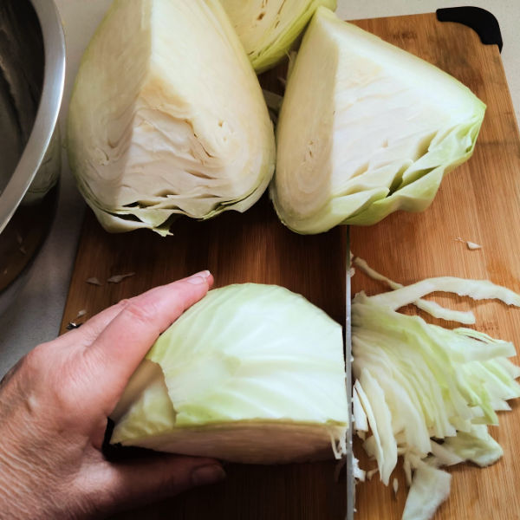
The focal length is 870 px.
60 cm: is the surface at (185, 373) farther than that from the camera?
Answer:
No
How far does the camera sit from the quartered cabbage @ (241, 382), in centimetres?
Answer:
~45.1 cm
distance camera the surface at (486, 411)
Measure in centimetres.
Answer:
~48.3 cm
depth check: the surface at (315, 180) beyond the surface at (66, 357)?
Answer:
Yes
